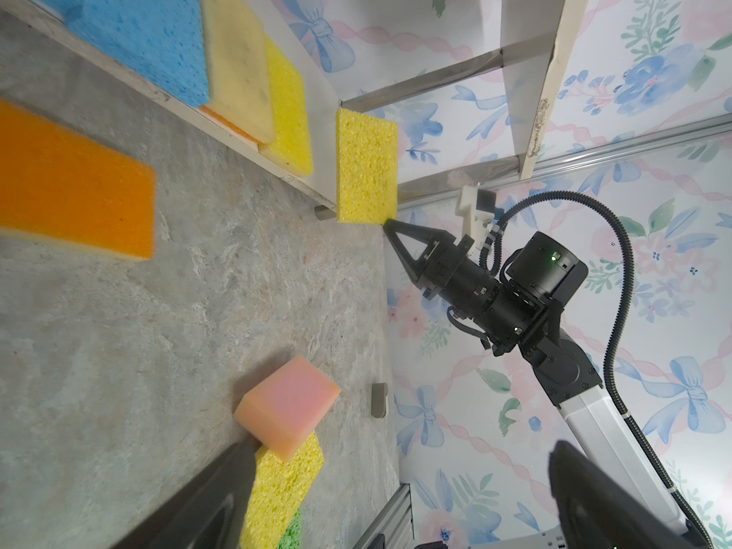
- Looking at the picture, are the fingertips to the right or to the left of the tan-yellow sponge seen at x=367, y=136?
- Right
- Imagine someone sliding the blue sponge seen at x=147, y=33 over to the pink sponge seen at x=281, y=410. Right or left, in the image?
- Right
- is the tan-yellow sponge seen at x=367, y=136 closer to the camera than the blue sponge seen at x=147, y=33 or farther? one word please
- Farther
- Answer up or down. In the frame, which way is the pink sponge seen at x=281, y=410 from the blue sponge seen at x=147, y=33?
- Down
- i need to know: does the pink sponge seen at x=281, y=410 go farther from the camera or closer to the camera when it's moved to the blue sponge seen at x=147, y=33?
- Closer
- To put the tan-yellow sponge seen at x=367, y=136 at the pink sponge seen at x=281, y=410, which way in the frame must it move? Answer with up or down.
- Down
